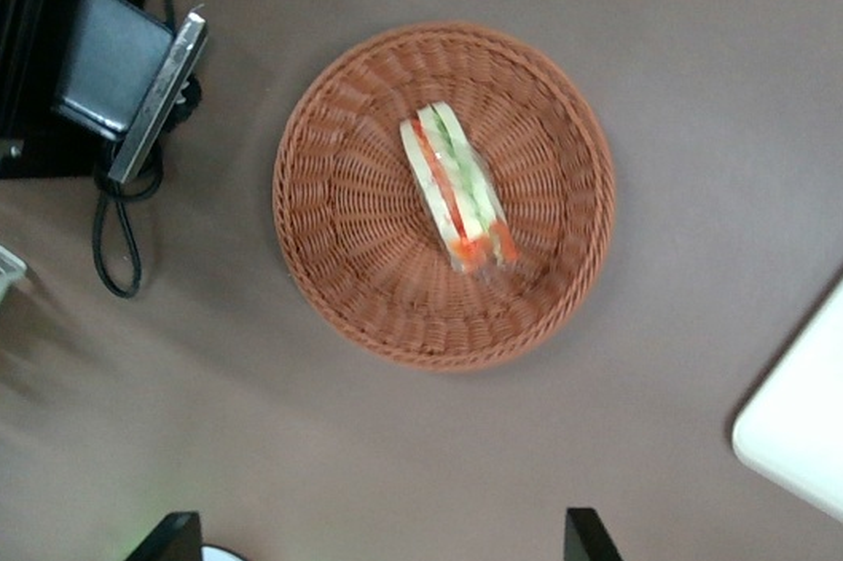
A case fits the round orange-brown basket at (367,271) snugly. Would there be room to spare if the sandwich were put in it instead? Yes.
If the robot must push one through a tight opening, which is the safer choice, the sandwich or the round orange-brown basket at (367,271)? The sandwich.
